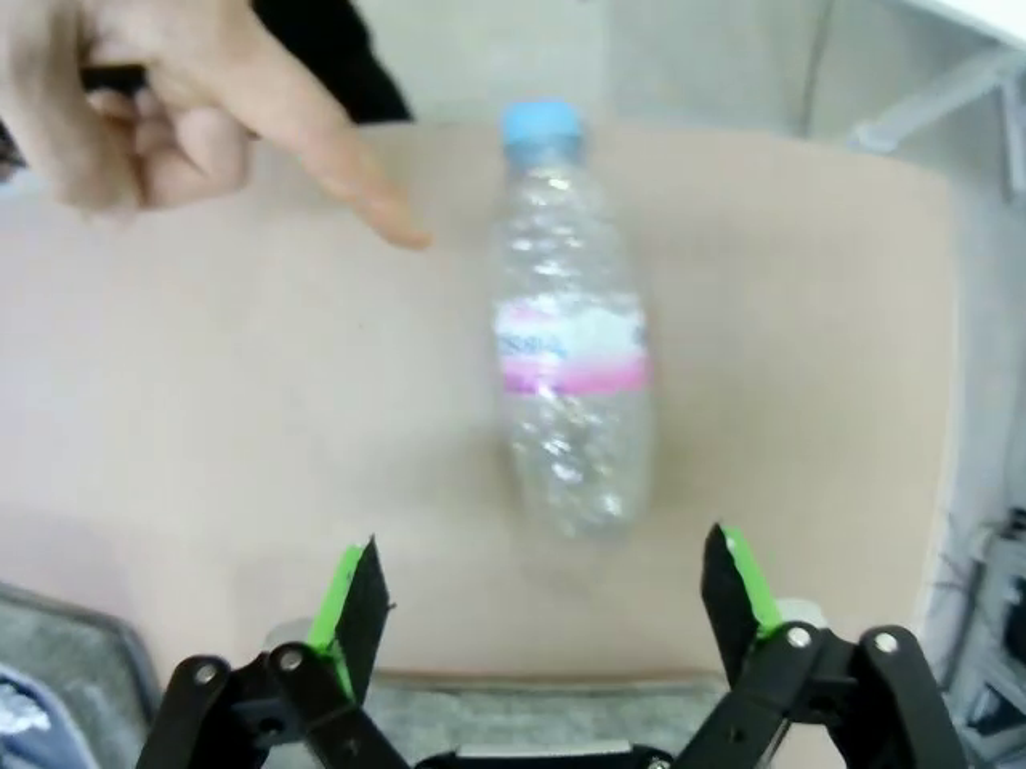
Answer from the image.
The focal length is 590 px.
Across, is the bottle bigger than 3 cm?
Yes.
